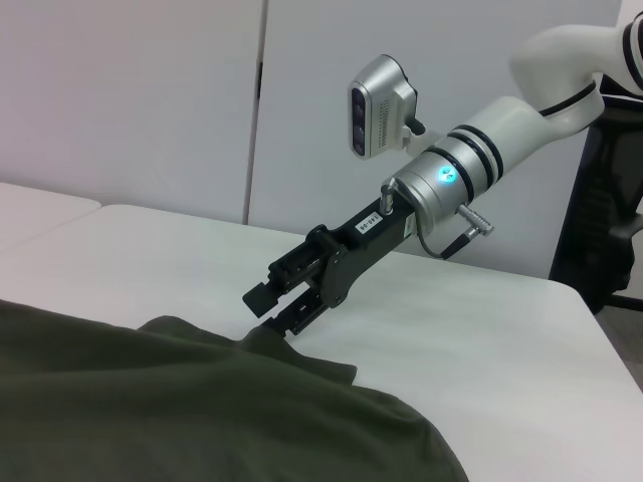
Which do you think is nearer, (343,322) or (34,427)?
(34,427)

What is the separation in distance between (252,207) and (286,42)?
209 mm

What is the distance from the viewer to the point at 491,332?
1.865 ft

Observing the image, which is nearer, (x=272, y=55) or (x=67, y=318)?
(x=67, y=318)

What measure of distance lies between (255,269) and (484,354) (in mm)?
250

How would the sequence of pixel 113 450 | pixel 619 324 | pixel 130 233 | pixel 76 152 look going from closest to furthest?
pixel 113 450
pixel 130 233
pixel 76 152
pixel 619 324

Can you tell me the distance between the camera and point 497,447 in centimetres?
40.0

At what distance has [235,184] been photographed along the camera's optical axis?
2.601ft

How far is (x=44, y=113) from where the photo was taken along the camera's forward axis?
80.6 cm

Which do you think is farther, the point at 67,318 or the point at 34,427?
the point at 67,318

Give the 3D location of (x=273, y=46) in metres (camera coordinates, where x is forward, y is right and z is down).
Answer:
(0.737, -0.049, -0.239)

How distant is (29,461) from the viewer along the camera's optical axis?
325 millimetres

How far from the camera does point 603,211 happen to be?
1.901m

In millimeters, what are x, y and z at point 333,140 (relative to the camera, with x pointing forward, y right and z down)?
(758, 22, -131)

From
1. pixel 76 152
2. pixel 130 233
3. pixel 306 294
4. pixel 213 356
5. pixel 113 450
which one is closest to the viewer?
pixel 113 450

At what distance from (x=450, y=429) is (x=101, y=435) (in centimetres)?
22.1

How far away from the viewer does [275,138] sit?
0.768 metres

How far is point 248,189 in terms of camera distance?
79.1 centimetres

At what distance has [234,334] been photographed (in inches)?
19.75

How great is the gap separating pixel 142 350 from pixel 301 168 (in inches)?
15.87

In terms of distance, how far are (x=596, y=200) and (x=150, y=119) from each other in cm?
154.6

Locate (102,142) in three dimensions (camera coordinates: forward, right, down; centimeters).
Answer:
(80.5, -27.7, -13.5)

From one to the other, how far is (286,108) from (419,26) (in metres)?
0.182
